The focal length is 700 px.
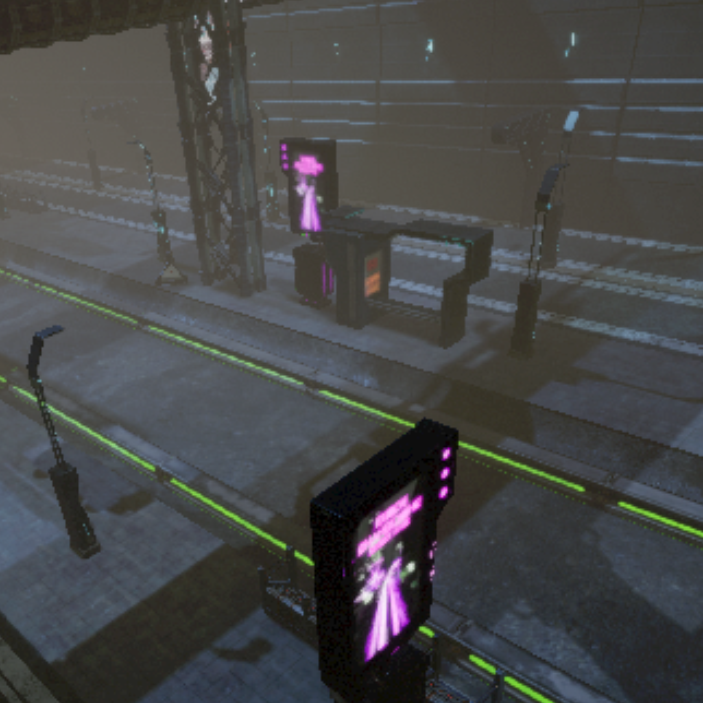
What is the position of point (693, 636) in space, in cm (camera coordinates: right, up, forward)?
(698, -603, 1524)

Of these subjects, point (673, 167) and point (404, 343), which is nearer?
point (404, 343)

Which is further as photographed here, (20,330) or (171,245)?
(171,245)

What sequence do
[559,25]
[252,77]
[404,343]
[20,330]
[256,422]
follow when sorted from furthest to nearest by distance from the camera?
[252,77]
[559,25]
[20,330]
[404,343]
[256,422]

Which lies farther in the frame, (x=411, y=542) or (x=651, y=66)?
(x=651, y=66)

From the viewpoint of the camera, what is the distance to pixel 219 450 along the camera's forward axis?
71.5 ft

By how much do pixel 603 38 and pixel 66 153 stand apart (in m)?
44.1

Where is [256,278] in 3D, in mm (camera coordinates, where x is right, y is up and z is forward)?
(-4226, 2941, 30562)

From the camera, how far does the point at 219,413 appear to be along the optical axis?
23.9 meters

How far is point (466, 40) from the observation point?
118 feet

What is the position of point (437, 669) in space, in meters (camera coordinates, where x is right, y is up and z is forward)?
(1.58, -5.86, 12.52)

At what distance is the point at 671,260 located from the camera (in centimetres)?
3138

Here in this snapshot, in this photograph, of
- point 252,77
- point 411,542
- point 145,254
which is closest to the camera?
point 411,542

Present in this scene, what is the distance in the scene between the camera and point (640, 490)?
18.6m

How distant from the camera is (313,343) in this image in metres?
26.7

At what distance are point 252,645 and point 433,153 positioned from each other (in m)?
30.0

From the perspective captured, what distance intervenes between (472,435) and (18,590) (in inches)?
517

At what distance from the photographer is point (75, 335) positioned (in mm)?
30469

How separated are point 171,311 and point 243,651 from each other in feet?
67.6

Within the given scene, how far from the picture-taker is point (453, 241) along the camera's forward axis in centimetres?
2364

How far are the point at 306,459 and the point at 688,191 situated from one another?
2022 cm

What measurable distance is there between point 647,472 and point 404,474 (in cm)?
1329

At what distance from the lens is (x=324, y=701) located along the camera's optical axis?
40.0ft
